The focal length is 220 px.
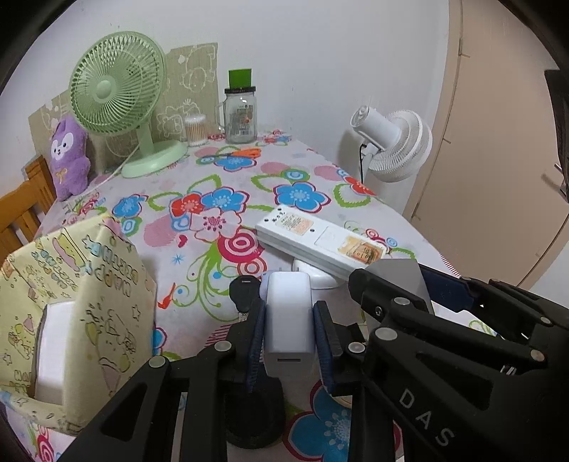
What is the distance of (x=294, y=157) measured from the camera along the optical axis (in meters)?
0.42

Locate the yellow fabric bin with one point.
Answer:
[71,302]

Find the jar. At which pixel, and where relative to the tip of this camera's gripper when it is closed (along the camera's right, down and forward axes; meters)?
(241,115), offset (-0.102, -0.335, 0.290)

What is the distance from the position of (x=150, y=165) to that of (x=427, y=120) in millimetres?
1214

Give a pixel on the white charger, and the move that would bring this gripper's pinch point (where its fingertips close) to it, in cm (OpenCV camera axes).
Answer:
[289,320], offset (0.2, 0.4, -1.7)

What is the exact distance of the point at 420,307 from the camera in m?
0.08

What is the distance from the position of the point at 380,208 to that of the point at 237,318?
25.4 cm

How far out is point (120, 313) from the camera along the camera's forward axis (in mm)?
111

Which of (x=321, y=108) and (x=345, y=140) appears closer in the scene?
(x=321, y=108)

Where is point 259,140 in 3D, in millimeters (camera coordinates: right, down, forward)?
(-67, -270, 494)

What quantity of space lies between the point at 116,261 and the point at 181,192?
0.23 metres

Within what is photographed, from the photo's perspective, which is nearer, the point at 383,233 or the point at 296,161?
the point at 383,233

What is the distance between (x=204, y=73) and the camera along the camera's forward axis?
0.41 metres

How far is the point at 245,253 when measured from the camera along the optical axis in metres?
0.23

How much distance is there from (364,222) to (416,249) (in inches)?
3.14

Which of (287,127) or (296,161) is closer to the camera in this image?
(296,161)

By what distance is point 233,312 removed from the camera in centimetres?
18.5

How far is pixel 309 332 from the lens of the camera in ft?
0.36

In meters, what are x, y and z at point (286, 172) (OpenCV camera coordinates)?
(-0.001, -0.134, 0.368)

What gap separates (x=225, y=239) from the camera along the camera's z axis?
0.25 m
